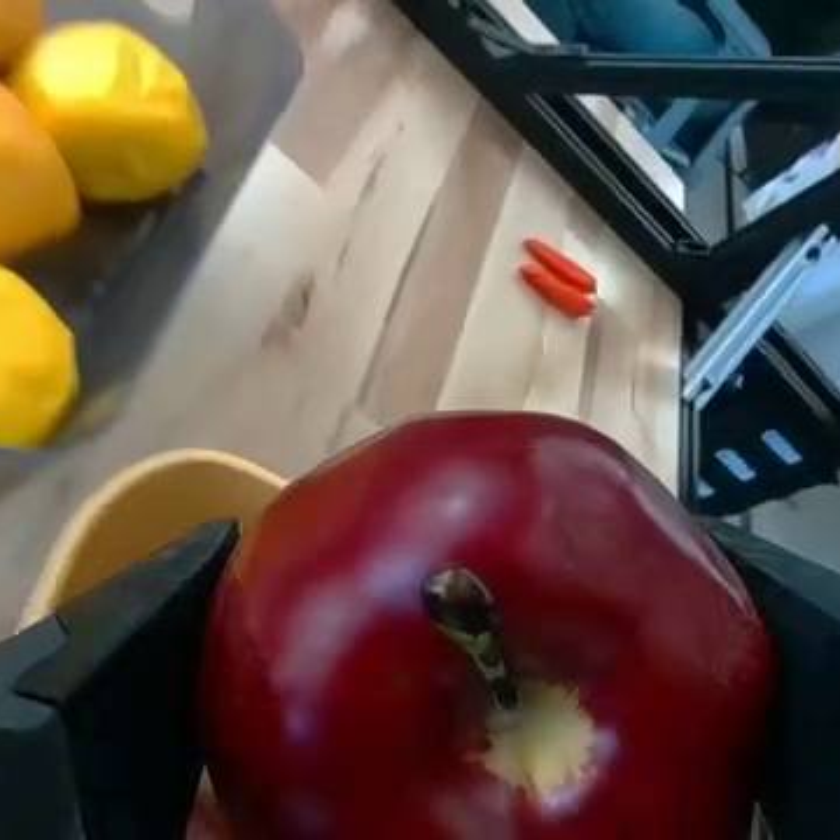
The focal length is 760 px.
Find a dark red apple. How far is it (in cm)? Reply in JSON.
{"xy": [488, 642], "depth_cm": 7.1}
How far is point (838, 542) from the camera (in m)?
2.988
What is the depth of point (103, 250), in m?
0.273
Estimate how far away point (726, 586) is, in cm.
8.1
